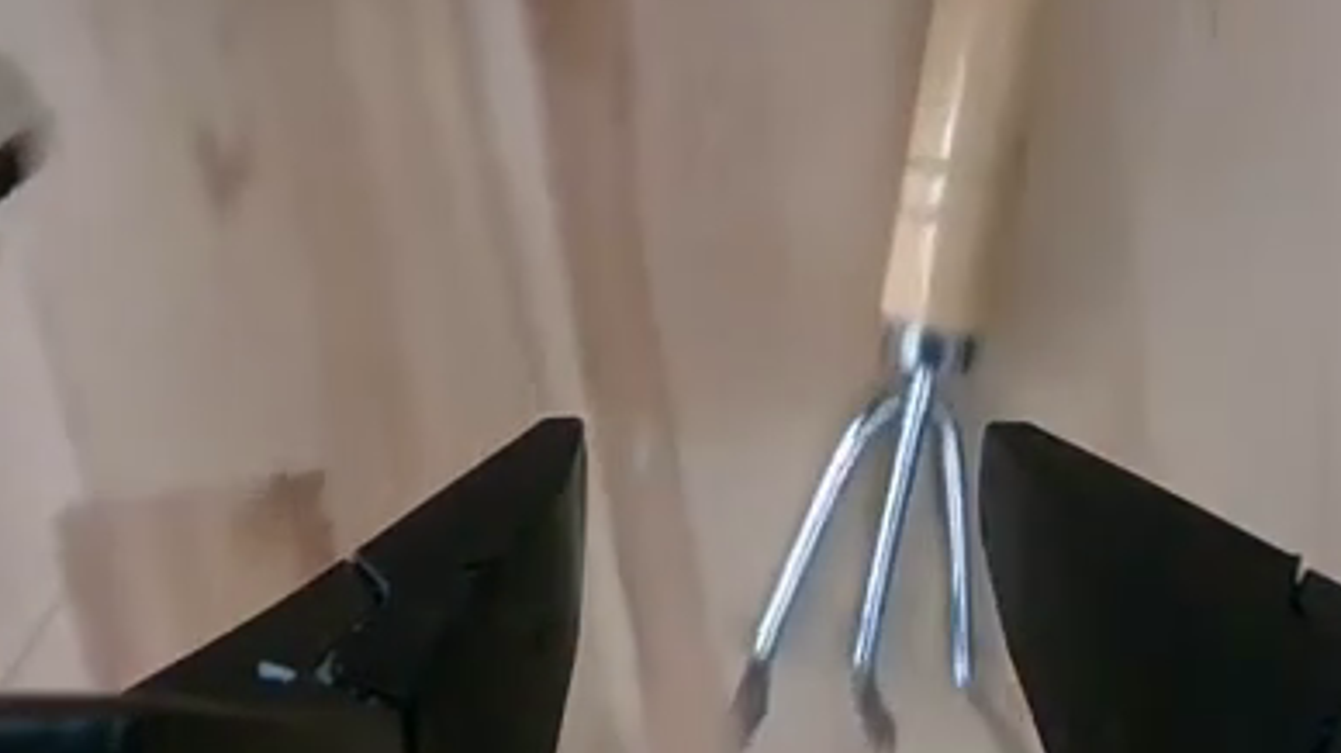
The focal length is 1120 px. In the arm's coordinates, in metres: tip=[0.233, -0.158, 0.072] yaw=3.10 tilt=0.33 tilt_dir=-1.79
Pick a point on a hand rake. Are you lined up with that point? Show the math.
Hand rake: at (931, 257)
Going straight down, the gripper lands at: (719, 403)
Offset right in the picture ≈ 0.032 m
Offset up in the picture ≈ 0.023 m
Picture right, in the arm's axes = (cos(yaw), sin(yaw)) = (cos(3.10), sin(3.10)) = (-0.999, 0.042)
Picture up, in the arm's axes = (-sin(yaw), cos(yaw)) = (-0.042, -0.999)
Move = offset right × picture right + offset up × picture up = 0.032 × (-0.999, 0.042) + 0.023 × (-0.042, -0.999) = (-0.033, -0.022) m
Goal = tip + move = (0.233, -0.158) + (-0.033, -0.022) = (0.200, -0.180) m
Length of the move = √((-0.033)² + (-0.022)²) = 0.040 m
Lined up (within 0.02 m)? 0.040 ≥ 0.02, so no
